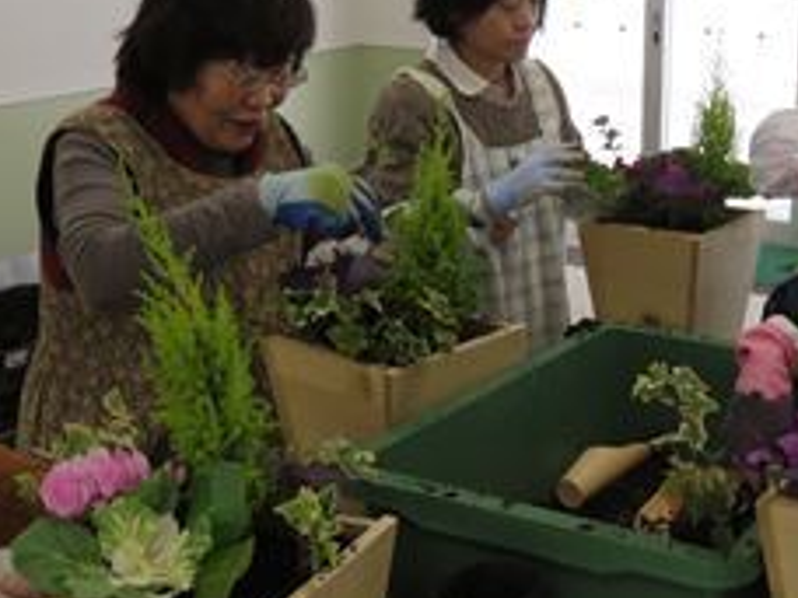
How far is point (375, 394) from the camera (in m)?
1.58
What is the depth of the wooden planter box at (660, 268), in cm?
216.8
